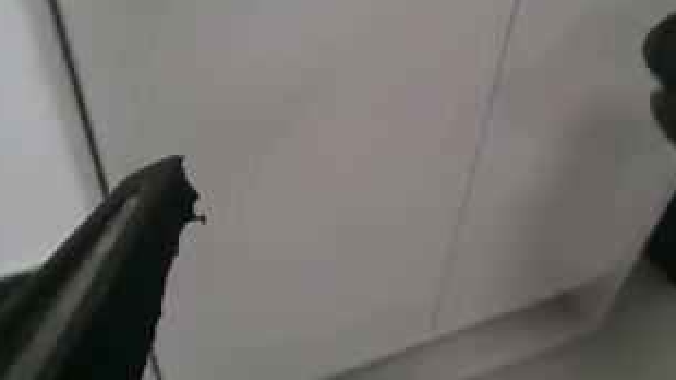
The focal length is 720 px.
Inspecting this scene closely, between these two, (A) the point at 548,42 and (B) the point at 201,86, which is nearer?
(B) the point at 201,86

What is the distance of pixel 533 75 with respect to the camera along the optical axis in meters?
0.402

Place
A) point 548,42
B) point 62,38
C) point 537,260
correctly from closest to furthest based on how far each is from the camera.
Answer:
1. point 62,38
2. point 548,42
3. point 537,260

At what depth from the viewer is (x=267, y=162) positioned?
353 mm

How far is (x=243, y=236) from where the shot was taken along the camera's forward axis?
0.385 m

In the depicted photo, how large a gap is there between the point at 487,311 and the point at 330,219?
24.6cm

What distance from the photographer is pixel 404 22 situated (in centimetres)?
33.3

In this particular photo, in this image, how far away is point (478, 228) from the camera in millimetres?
490

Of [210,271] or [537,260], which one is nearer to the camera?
[210,271]

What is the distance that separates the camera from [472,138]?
0.419 m

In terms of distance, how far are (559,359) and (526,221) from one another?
29.2 centimetres

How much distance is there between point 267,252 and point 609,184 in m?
0.282

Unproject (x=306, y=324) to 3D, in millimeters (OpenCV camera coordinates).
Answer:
(-21, 90, 477)

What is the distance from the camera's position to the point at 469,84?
0.384m

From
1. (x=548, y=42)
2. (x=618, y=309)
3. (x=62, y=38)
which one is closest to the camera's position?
(x=62, y=38)

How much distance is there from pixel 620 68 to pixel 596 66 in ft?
0.082

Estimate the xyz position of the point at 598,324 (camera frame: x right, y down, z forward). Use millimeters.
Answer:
(279, 144, 738)

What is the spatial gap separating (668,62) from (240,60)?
0.591 feet

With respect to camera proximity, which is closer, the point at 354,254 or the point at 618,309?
the point at 354,254

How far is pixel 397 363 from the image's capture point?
0.697 metres

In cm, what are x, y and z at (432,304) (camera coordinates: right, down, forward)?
(7.3, 8.8, 54.4)

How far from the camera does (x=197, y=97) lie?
1.010 feet

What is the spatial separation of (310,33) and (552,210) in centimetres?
28.2
